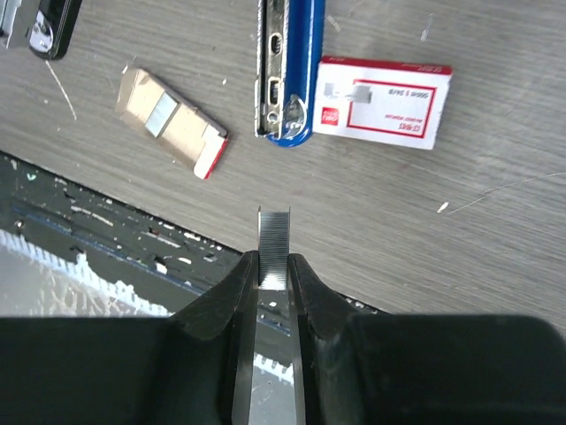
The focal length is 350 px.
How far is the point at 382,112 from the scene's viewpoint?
19.0 cm

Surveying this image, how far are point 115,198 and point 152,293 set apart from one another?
10.4 centimetres

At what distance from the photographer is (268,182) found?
9.77 inches

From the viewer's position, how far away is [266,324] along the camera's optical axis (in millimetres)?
313

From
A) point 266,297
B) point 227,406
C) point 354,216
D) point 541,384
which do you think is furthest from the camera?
point 266,297

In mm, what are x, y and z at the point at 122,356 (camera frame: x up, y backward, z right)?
(-13, -31, -14)

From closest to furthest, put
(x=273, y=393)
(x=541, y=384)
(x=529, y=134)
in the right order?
(x=541, y=384) < (x=529, y=134) < (x=273, y=393)

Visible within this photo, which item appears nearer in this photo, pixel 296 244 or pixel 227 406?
pixel 227 406

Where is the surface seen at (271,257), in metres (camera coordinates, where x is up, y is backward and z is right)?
(-0.016, -0.141, -0.003)

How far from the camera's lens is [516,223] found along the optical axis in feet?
0.663

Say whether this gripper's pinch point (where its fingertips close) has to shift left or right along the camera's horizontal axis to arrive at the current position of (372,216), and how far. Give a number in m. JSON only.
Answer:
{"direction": "right", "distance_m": 0.065}

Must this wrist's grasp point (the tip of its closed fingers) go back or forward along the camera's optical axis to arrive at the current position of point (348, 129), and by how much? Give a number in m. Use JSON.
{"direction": "forward", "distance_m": 0.051}

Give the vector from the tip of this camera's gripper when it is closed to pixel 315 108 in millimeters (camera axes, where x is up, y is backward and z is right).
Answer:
(80, -51, 24)

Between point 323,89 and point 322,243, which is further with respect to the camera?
point 322,243

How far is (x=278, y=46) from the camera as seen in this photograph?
177mm

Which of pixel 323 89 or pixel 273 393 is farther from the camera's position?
pixel 273 393

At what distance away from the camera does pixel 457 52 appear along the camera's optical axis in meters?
0.174

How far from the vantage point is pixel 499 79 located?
173 mm

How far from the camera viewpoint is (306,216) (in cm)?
25.0

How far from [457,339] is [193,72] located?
0.771 ft

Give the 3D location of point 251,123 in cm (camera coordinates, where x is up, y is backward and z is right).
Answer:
(6.2, -23.0, -1.8)

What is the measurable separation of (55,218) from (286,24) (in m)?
0.312

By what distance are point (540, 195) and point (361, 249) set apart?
0.359 feet

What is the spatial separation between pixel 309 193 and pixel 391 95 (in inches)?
3.30

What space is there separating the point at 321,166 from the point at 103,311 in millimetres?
321

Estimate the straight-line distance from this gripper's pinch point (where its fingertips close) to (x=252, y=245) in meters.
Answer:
0.132

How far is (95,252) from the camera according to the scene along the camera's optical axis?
353 mm
